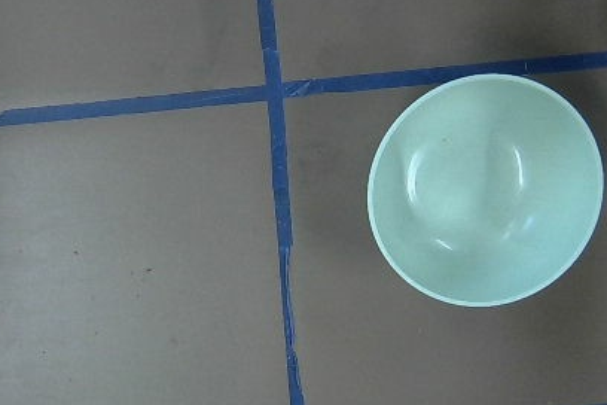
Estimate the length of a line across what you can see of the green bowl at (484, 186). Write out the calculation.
Real span ≈ 13.7 cm
Opposite edges: (485, 75), (485, 305)
Span in pixels = 305 - 75 = 230 px
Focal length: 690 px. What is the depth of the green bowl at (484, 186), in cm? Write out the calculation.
Distance = focal length * real span / span in pixels = 690 * 13.7 / 230 = 41.1 cm
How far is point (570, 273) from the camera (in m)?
0.463
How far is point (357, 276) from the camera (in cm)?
46.6
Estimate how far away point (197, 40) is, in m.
0.437
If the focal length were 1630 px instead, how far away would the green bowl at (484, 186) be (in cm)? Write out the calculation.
Distance = focal length * real span / span in pixels = 1630 * 13.7 / 230 = 97.1 cm
